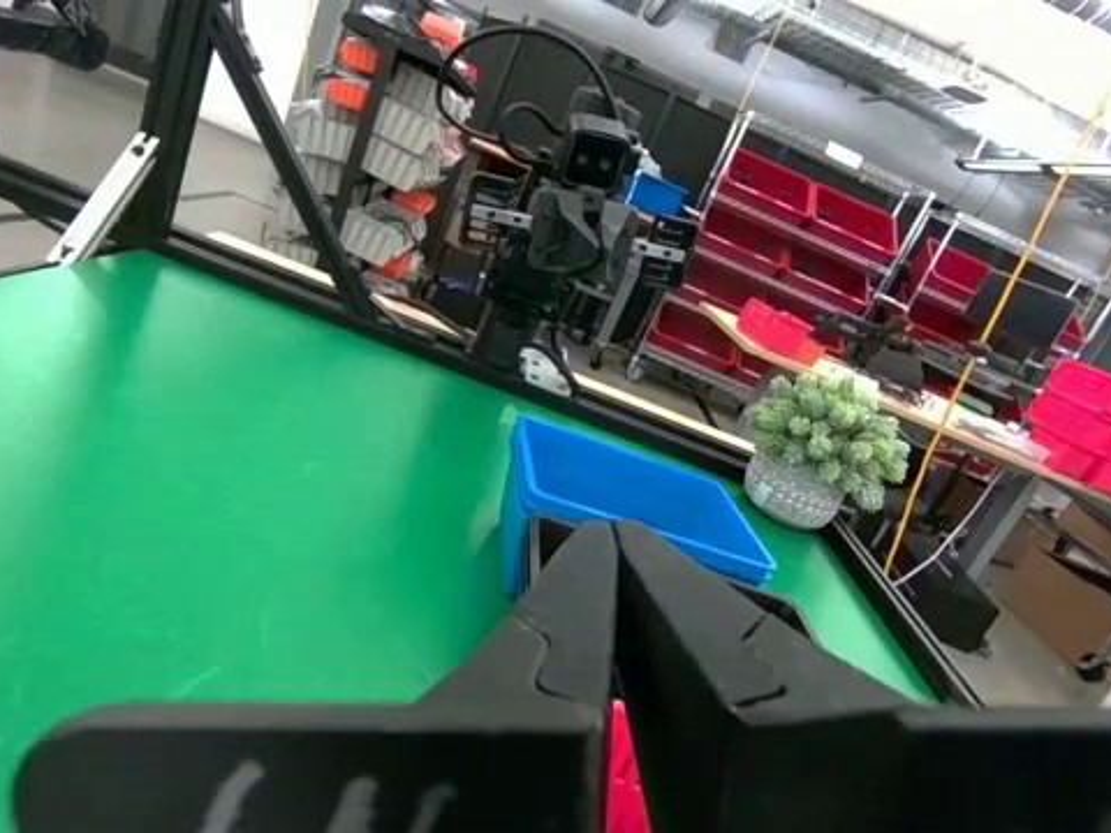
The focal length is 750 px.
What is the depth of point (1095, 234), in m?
4.55
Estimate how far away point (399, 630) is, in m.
0.35
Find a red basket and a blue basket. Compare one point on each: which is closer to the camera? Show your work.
Red basket: at (852, 223), depth ≈ 424.1 cm
Blue basket: at (582, 477), depth ≈ 49.3 cm
Depths: 49.3 < 424.1
Closer: blue basket
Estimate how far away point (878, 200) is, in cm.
449.0
